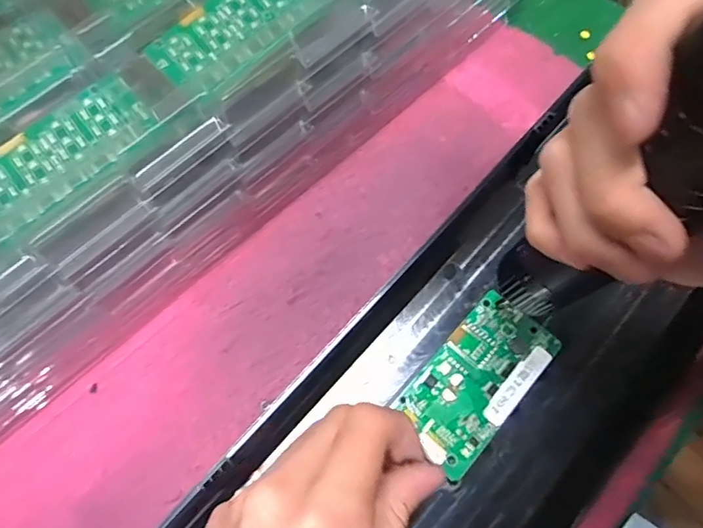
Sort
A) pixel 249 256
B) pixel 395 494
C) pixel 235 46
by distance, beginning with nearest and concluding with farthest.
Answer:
pixel 395 494 → pixel 235 46 → pixel 249 256

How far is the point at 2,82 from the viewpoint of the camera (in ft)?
0.894

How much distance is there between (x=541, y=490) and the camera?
0.275 meters

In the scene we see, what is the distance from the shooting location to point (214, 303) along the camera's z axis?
12.13 inches

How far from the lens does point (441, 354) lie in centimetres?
28.4

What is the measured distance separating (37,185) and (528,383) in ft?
0.865

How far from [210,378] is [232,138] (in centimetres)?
13.2

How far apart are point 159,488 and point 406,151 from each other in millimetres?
246

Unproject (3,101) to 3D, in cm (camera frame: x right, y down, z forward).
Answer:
(-18.1, -8.4, 26.9)

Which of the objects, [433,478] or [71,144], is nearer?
[433,478]

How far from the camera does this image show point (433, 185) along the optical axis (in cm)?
33.5

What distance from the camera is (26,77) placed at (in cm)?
27.4

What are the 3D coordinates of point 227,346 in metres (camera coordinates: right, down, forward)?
(-0.071, 0.047, 0.298)

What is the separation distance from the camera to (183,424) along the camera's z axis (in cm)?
28.3

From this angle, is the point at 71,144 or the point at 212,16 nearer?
the point at 71,144

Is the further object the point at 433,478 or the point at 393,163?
the point at 393,163

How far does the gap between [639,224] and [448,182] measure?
196 mm

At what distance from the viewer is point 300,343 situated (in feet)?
0.977

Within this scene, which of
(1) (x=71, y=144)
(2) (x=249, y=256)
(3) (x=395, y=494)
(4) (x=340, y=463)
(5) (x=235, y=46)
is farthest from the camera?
(2) (x=249, y=256)

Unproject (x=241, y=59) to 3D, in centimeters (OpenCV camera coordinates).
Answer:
(-5.8, -10.8, 27.6)

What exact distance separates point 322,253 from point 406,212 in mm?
59

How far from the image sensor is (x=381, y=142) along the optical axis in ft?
1.145

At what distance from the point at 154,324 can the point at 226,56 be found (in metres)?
0.155
